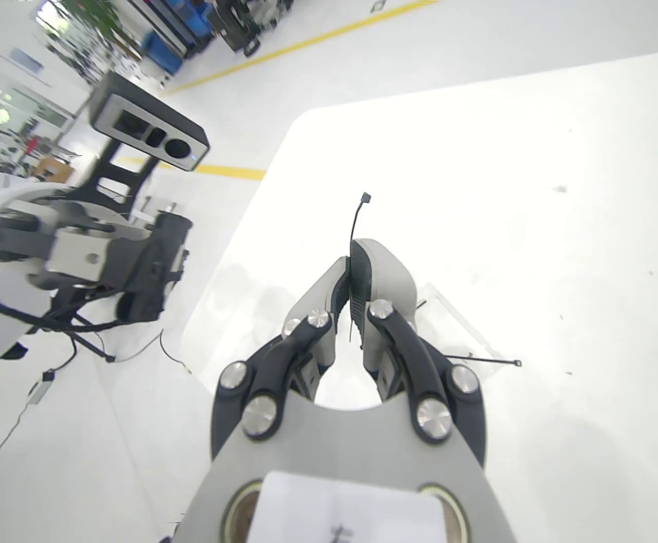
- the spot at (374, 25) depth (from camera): 180.7 centimeters
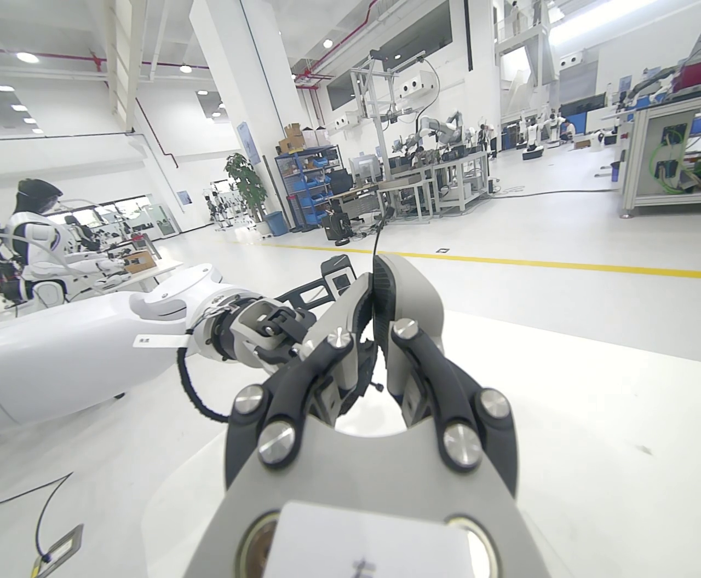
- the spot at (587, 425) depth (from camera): 31.7 centimeters
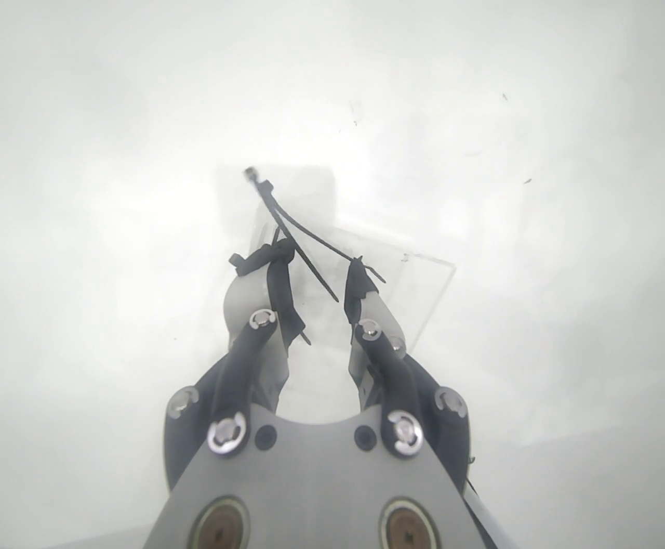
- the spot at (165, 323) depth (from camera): 16.5 centimeters
